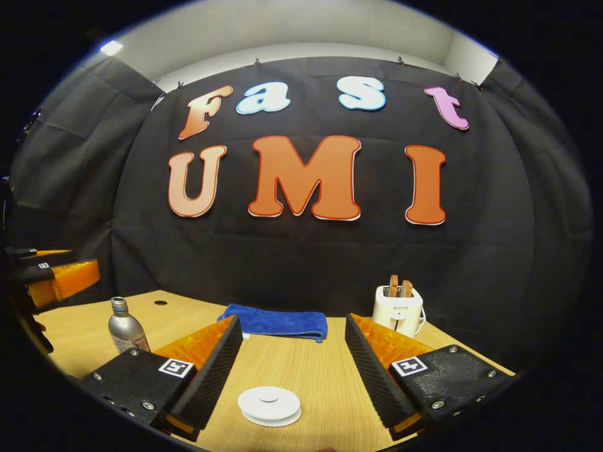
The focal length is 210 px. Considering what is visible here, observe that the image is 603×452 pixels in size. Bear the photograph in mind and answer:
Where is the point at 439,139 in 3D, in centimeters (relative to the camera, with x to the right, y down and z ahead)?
(51.7, -36.5, 54.7)

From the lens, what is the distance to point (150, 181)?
2.354 ft

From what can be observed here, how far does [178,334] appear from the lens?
413 mm

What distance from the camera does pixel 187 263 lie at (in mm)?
703

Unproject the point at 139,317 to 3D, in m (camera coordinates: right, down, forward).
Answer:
(-0.533, 0.342, 0.430)

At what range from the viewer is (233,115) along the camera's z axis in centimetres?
68.5

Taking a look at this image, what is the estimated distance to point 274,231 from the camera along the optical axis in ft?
2.155

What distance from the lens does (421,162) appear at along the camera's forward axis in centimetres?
56.2

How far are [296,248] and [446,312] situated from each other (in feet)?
2.108

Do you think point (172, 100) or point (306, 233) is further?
point (172, 100)

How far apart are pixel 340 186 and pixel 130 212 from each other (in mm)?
986

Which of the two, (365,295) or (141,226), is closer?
(365,295)

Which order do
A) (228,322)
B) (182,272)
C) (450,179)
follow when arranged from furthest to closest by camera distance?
1. (182,272)
2. (450,179)
3. (228,322)

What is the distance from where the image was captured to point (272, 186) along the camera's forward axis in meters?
0.651

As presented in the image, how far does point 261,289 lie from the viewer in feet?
2.203

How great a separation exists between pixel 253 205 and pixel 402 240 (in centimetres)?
51.4

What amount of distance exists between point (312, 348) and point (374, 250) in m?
0.386

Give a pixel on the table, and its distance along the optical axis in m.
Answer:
(315, 377), 0.306 m
